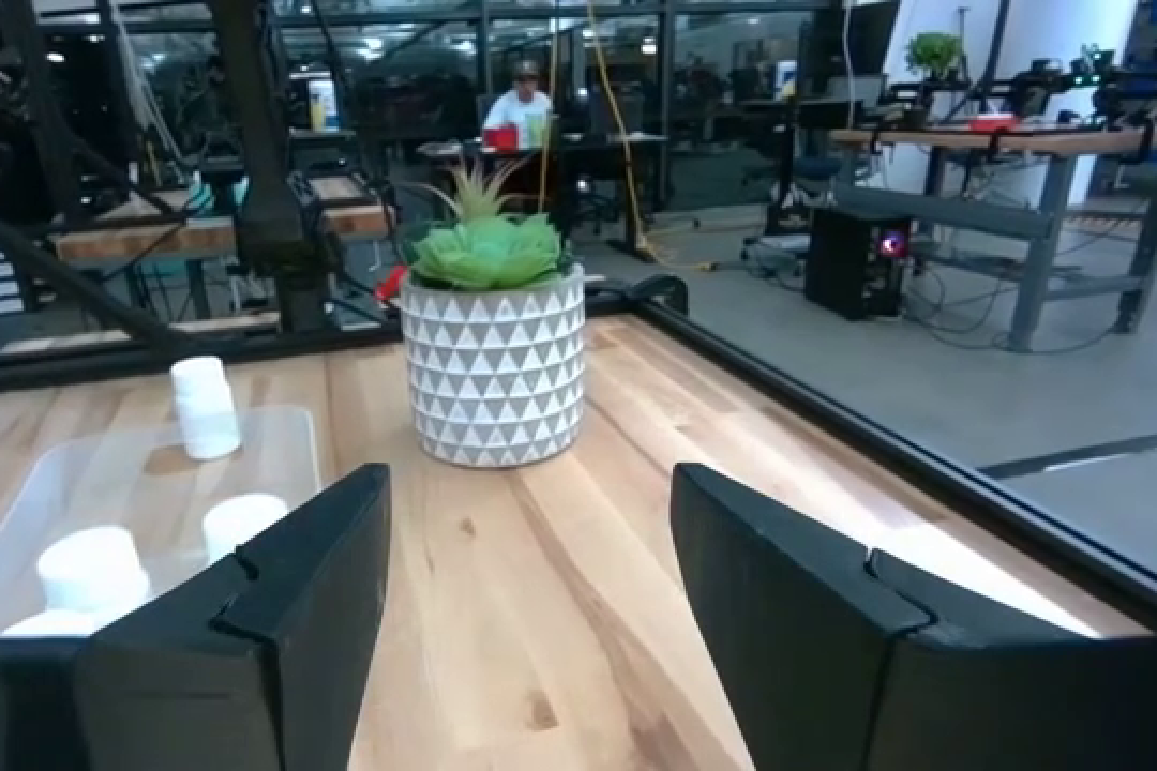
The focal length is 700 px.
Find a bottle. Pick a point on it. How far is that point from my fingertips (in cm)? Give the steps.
Where the fingertips would meet: at (547, 503), depth ≈ 10.9 cm
Bottle: at (206, 407), depth ≈ 51.5 cm
Ahead = object depth − fingertip depth = 51.5 − 10.9 = 40.6 cm
Right of the fingertips ≈ -21.2 cm
Down from the fingertips ≈ -0.1 cm
Distance = √(ahead² + right² + down²) = √(40.6² + (-21.2)² + (-0.1)²) = 45.8 cm
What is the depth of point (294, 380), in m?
0.67
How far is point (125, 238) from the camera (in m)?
1.53
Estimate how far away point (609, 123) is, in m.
3.99
